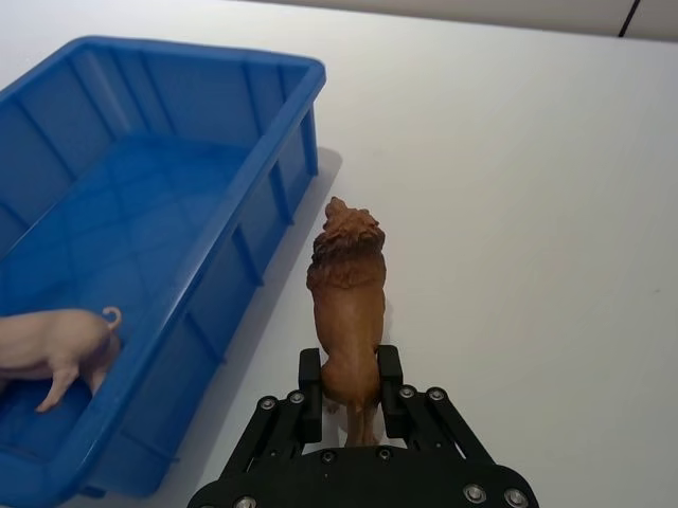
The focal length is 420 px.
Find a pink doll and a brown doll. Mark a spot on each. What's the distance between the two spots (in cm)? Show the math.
Pink doll: at (52, 345), depth ≈ 18.1 cm
Brown doll: at (346, 284), depth ≈ 16.9 cm
Difference across the image ≈ 13.1 cm
Depth difference = 18.1 − 16.9 = 1.2 cm
Straight-line distance = √(difference across the image² + depth difference²) = √(13.1² + 1.2²) = 13.2 cm
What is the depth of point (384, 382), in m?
0.154
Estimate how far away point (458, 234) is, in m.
0.251
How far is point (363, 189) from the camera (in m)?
0.278
